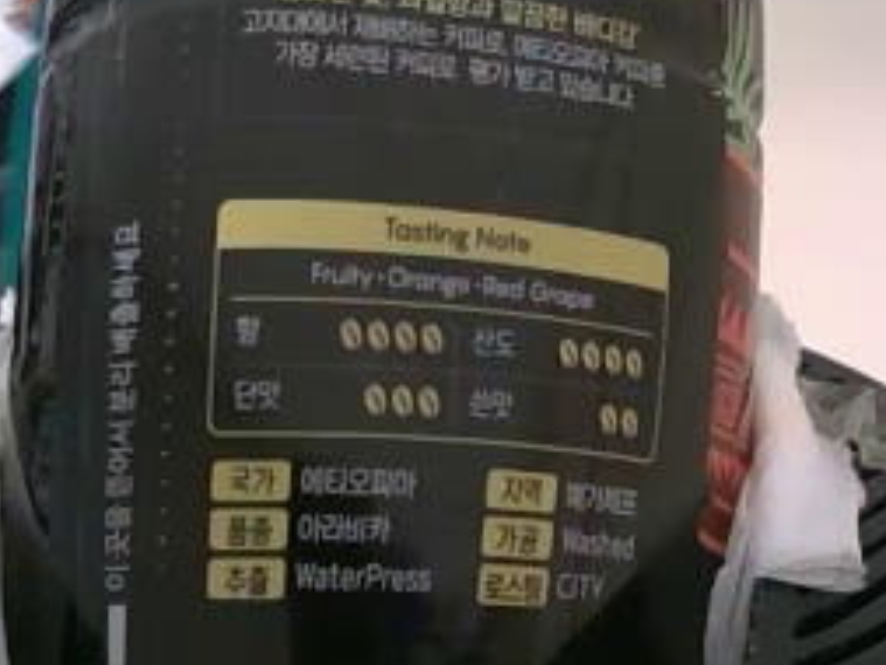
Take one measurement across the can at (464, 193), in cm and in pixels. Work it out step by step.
True span ≈ 5.4 cm
Opposite edges: (34, 167), (754, 212)
Span in the image = √((754 - 34)² + (212 - 167)²) = 721 px
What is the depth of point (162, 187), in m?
0.094
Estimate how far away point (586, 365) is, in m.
0.095
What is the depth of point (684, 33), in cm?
10.2
